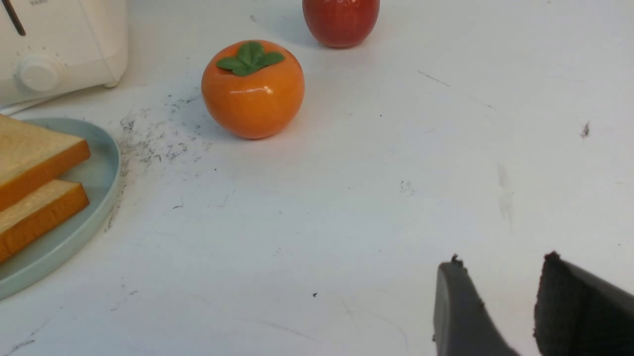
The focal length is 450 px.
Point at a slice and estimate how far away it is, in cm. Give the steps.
Position in the image: (58, 200)
Edge pixels: (23, 198), (46, 232)
Size in pixels = sqrt((46 - 23)^2 + (232 - 198)^2) = 41 px
Actual size ≈ 2.7 cm
Distance = focal length * actual size / size in pixels = 450 * 2.7 / 41 = 29.6 cm
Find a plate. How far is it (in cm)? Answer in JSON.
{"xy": [27, 267], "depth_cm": 26.8}
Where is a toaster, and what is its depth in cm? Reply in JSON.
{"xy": [62, 35], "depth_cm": 40.1}
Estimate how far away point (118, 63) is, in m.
0.449
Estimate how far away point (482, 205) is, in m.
0.306
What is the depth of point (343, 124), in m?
0.390
